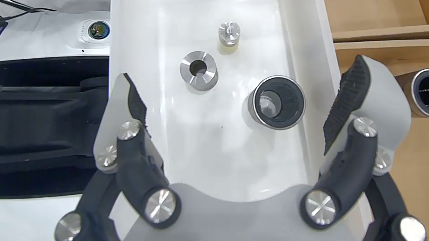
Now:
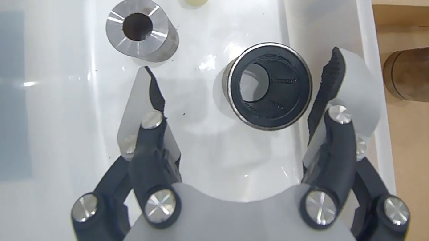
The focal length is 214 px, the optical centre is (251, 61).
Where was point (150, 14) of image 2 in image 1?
[205, 60]
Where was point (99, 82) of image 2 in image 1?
[166, 104]
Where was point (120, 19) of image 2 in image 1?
[188, 64]
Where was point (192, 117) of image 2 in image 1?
[227, 129]
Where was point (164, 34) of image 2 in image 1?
[213, 73]
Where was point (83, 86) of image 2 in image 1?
[156, 107]
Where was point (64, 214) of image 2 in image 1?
hidden
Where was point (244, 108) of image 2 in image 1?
[262, 116]
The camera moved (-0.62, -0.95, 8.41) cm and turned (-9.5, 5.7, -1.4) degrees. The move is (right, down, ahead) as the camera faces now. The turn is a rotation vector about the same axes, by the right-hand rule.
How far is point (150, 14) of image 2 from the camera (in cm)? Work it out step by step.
In image 1: (205, 60)
Lens distortion: small
Without the rotation = (205, 60) rotated by (9.5, -5.7, 1.4) degrees = (182, 22)
Shift in x = 182 - 150 = 32 px
Pixels from centre = 182 - 251 = -69 px
Depth = (focal length * move right - pixels from centre * move ahead) / shift = (214 * (-0.62) - (-69) * 8.41) / 32 = (-132.68 - (-580.29)) / 32 = 447.61 / 32 = 14.0 cm
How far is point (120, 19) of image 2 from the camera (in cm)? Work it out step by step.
In image 1: (188, 64)
Lens distortion: small
Without the rotation = (188, 64) rotated by (9.5, -5.7, 1.4) degrees = (163, 26)
Shift in x = 163 - 120 = 43 px
Pixels from centre = 163 - 251 = -88 px
Depth = (focal length * move right - pixels from centre * move ahead) / shift = (214 * (-0.62) - (-88) * 8.41) / 43 = (-132.68 - (-740.08)) / 43 = 607.4 / 43 = 14.1 cm
